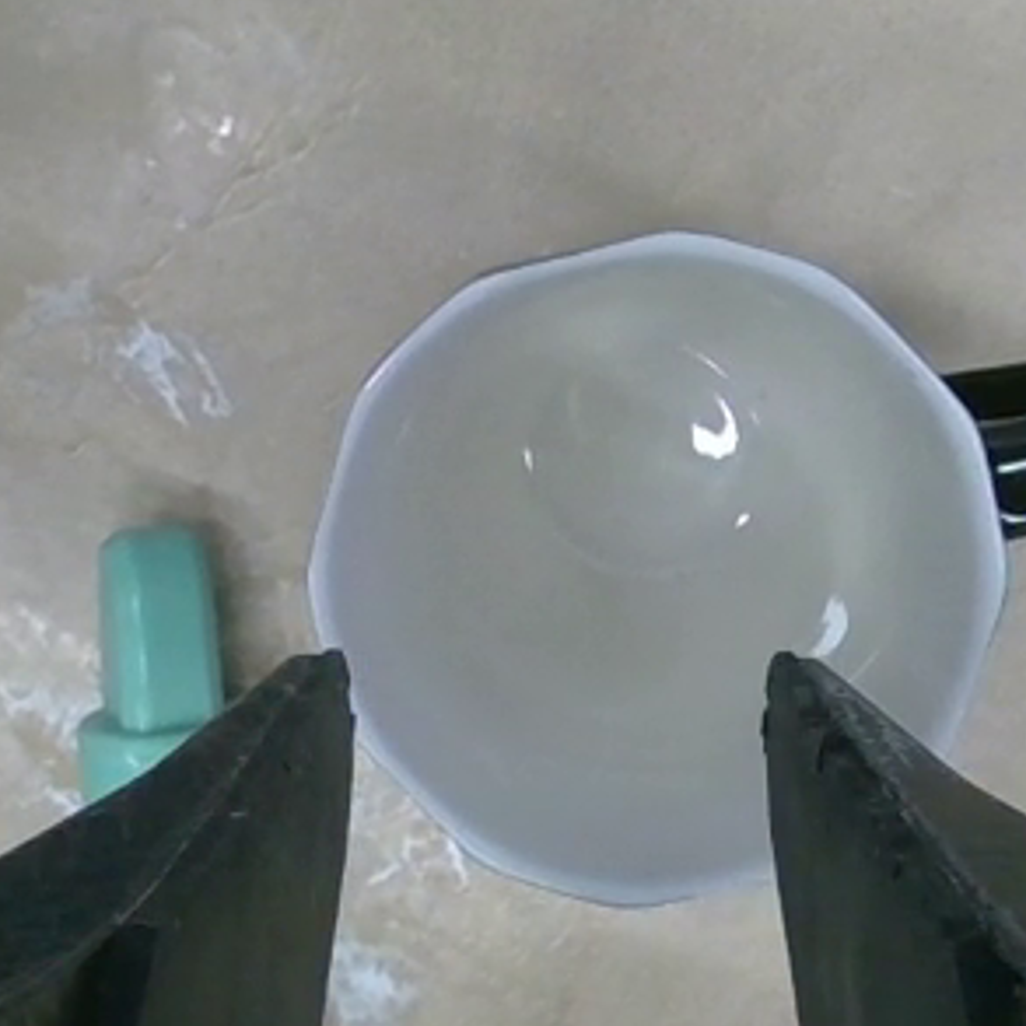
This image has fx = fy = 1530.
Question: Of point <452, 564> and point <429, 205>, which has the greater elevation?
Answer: point <452, 564>

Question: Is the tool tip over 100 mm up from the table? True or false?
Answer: true

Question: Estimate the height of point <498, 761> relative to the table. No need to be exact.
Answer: 105 mm

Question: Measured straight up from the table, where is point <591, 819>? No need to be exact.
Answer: 106 mm

